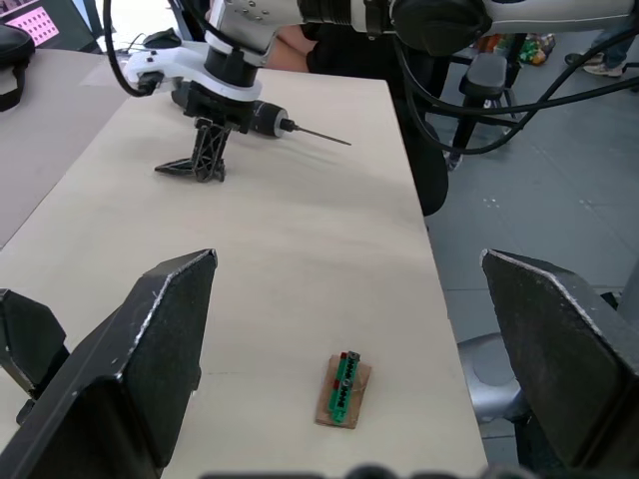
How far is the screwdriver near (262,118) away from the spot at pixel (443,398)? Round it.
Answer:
Around 14 inches.
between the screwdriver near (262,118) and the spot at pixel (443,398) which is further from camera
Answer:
The screwdriver near (262,118).
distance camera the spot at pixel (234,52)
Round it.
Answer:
Around 13 inches.
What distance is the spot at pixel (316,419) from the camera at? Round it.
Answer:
Around 10 inches.
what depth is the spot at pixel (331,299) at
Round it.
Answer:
Around 12 inches.
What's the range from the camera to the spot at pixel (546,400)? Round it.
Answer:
Around 3 inches.
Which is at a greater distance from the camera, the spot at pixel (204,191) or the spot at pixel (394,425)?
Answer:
The spot at pixel (204,191).
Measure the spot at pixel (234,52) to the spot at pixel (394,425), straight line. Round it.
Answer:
Around 13 inches.
